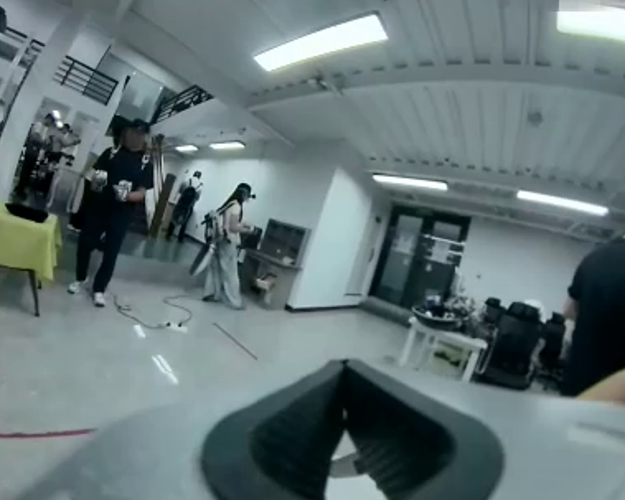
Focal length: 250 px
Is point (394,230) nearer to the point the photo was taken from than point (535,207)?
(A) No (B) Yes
A
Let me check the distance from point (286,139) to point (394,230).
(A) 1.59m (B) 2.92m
B
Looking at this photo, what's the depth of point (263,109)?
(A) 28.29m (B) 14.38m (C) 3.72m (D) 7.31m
C
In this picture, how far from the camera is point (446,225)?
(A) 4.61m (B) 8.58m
A
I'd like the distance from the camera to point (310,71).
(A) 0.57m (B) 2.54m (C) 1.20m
B
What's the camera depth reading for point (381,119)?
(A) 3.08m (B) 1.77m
A
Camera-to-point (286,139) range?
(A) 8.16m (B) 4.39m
B
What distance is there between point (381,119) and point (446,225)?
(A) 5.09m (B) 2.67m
B
